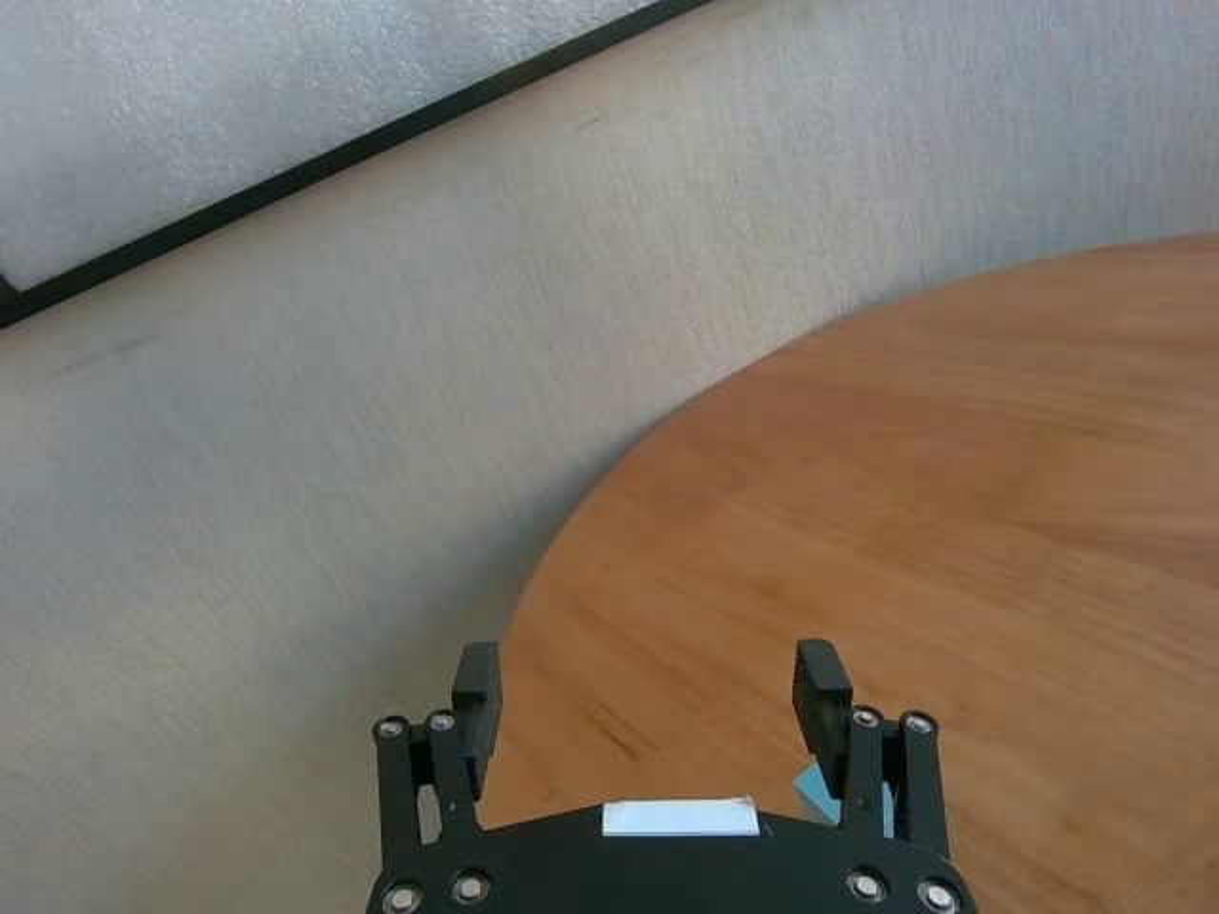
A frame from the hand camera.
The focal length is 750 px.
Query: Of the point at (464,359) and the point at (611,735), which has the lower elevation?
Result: The point at (611,735).
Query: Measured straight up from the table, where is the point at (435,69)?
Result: Around 264 millimetres.
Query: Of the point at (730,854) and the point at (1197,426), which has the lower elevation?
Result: The point at (1197,426).
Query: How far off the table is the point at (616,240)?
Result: Around 130 millimetres.
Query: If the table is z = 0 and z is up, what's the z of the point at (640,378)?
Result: Around 33 millimetres.
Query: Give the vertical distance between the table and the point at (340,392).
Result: Around 125 millimetres.
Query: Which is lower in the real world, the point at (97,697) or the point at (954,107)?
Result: The point at (97,697).
